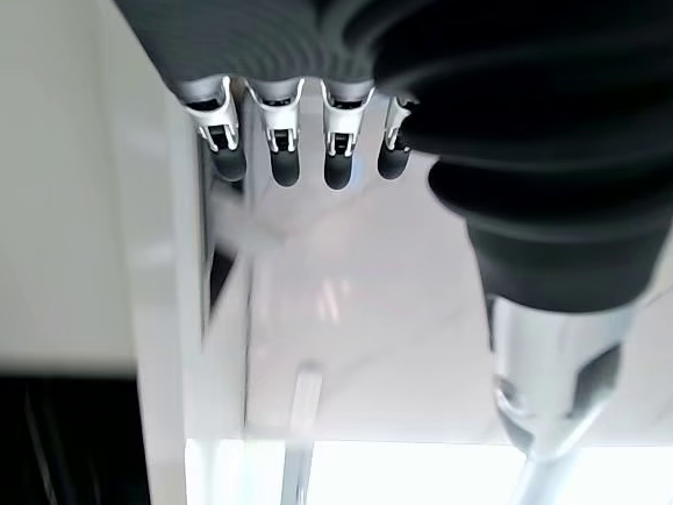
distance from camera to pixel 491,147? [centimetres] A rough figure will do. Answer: 6cm.
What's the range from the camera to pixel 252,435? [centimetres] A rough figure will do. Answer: 109cm.
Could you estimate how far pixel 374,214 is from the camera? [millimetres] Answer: 910mm.
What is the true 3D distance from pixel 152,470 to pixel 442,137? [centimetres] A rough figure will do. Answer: 48cm.
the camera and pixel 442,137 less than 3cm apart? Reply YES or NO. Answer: NO.
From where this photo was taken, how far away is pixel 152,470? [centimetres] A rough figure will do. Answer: 40cm.
